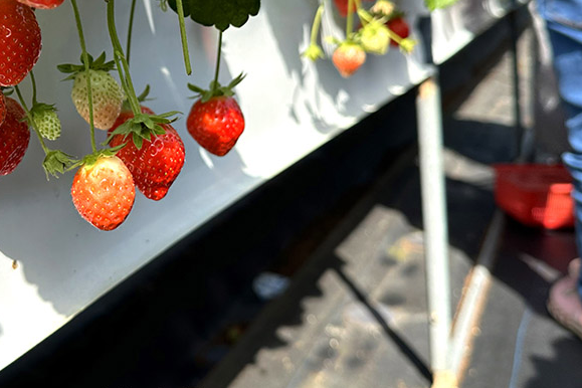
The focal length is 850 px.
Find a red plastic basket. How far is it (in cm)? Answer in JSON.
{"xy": [535, 193], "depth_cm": 134.0}
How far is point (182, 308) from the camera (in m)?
1.05
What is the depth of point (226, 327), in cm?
104.9
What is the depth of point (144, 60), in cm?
51.7
